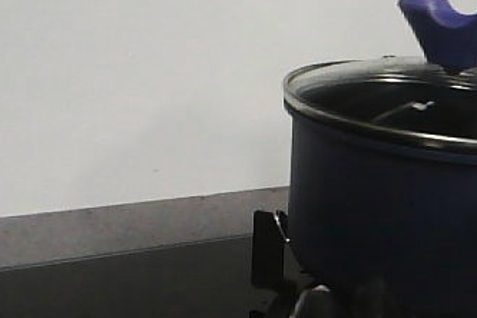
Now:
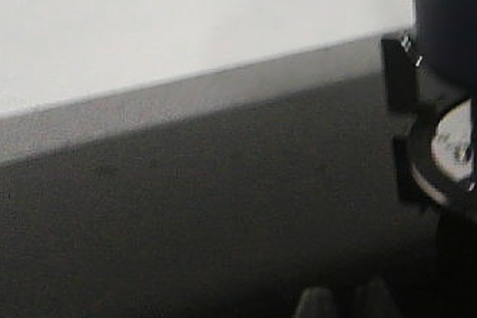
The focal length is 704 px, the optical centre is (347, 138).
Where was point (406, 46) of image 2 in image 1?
[278, 221]
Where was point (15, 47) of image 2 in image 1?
out of view
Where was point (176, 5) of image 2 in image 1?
[51, 143]
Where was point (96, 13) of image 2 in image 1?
out of view
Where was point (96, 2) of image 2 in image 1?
out of view
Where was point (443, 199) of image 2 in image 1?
out of view
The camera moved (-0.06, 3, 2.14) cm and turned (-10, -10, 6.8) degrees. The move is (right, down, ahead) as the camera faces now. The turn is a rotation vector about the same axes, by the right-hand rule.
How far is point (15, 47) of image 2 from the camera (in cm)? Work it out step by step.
In image 1: out of view, so can't triangulate
Depth by eye ~ 50.7 cm
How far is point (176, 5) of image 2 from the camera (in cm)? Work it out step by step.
In image 1: (51, 143)
Lens distortion: small
With the camera's turn undone = (51, 143) rotated by (10, 10, -6.8) degrees = (180, 49)
Parallax in y = 49 - 5 = 44 px
Pixels from centre = 49 - 138 = -89 px
Depth = (focal length * move down - pixels from centre * move ahead) / parallax = (704 * 3 - (-89) * 2.14) / 44 = (2112 - (-190.46)) / 44 = 2302.46 / 44 = 52.3 cm
